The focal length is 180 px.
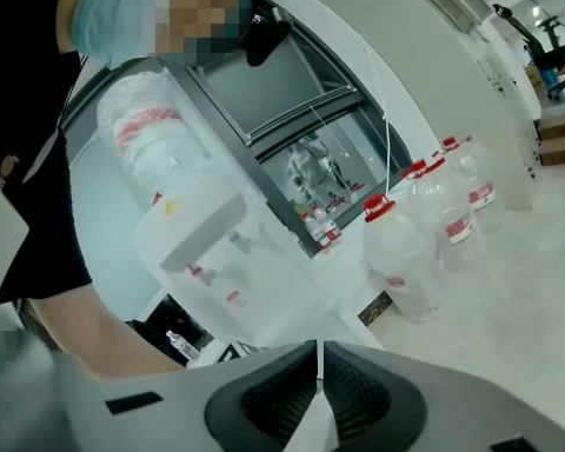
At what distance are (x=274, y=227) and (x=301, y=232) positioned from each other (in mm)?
599

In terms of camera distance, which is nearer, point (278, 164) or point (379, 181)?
point (278, 164)

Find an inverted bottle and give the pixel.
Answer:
[147,126]

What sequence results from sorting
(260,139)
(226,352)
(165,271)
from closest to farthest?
(226,352) < (165,271) < (260,139)

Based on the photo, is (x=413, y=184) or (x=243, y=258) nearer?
(x=243, y=258)

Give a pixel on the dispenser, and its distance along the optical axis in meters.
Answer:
(212, 244), 0.437 meters

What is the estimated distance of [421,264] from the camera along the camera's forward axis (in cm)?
48.3

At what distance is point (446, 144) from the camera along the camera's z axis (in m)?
0.669

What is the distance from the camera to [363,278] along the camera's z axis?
743 millimetres

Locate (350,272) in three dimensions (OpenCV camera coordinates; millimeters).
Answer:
(304, 210, 745)

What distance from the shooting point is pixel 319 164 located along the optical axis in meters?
1.305

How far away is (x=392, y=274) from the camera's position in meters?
0.553

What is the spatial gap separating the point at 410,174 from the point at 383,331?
2.504 ft

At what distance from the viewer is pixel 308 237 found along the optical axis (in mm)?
1011

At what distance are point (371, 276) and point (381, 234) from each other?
0.304 meters

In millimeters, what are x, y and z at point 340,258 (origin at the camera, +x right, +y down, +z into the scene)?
(269, 149, 784)

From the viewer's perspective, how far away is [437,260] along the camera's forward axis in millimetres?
487

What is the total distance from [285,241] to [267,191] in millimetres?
643

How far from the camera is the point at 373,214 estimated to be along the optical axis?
53.7 cm
